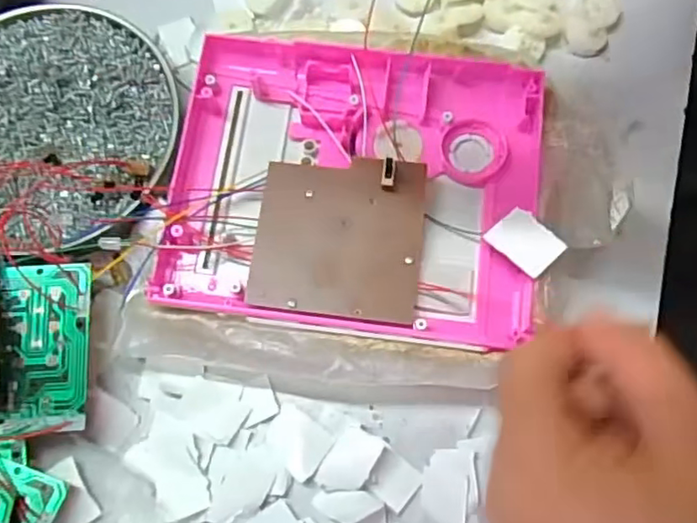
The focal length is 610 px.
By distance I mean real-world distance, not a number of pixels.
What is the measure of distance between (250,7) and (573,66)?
18.3 centimetres

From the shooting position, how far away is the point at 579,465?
0.178 m

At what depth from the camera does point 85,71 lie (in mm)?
320

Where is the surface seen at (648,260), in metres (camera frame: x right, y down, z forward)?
(0.148, -0.001, 0.302)

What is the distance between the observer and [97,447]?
284mm

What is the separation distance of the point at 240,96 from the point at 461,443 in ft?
0.641

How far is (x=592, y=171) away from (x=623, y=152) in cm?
5.8

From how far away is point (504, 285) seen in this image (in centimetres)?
27.2

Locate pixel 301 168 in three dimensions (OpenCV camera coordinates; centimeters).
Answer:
(-2.2, -4.3, 28.1)

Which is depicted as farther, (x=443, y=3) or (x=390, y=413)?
(x=443, y=3)

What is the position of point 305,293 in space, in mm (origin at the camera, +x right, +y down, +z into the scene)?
(-19, 14, 266)

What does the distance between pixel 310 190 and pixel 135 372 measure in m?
0.120

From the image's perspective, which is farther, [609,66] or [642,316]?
[609,66]

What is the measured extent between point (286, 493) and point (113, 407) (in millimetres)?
90

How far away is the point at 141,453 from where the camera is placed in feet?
0.926

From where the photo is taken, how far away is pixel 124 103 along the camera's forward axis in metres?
0.322

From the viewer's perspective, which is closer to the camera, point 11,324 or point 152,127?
point 11,324

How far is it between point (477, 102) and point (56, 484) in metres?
0.259

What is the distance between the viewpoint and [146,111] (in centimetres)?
32.3

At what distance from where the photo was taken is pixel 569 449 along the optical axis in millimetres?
182

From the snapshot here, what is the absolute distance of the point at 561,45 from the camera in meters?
0.339
